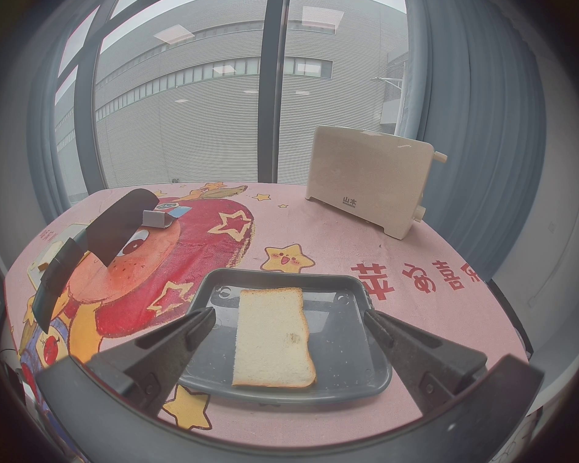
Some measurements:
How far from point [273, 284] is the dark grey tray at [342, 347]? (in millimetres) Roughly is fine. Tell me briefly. Close to 83 millimeters.
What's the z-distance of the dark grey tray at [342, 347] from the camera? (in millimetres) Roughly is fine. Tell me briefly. Close to 104 millimeters.
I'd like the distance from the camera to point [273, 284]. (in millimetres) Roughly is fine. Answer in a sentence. The depth is 150 millimeters.
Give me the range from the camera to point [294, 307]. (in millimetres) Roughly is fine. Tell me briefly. Roughly 124 millimeters.
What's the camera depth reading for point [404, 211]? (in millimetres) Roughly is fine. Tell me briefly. Approximately 223 millimeters.
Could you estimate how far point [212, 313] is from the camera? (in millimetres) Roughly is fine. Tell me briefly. Somewhere near 90 millimeters.
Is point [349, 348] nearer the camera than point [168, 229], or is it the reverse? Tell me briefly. Should be point [349, 348].
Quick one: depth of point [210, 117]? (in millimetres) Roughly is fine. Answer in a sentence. The depth is 659 millimeters.
